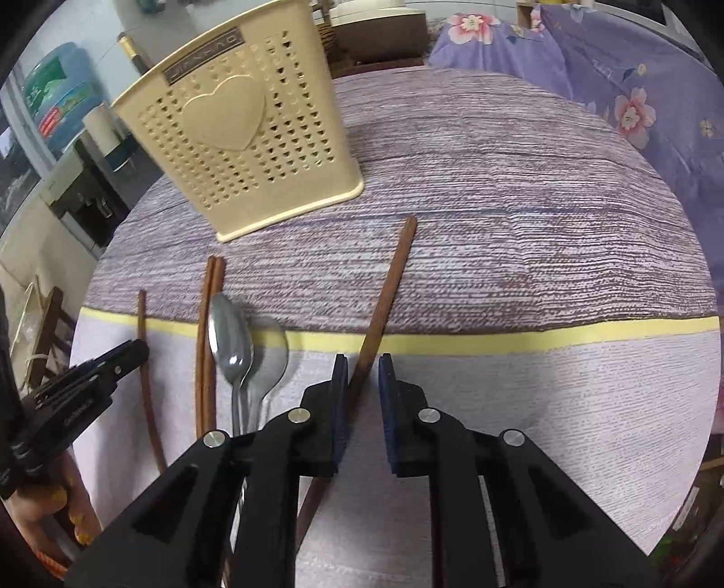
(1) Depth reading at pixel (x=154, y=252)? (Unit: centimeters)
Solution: 25.1
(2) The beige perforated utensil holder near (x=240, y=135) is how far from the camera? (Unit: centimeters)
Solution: 14.4
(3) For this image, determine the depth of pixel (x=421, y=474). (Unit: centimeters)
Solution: 6.3
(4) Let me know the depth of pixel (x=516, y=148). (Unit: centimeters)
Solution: 19.8
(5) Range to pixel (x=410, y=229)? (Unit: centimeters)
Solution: 17.2
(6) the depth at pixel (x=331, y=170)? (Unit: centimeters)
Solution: 18.4
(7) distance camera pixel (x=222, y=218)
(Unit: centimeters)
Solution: 20.1
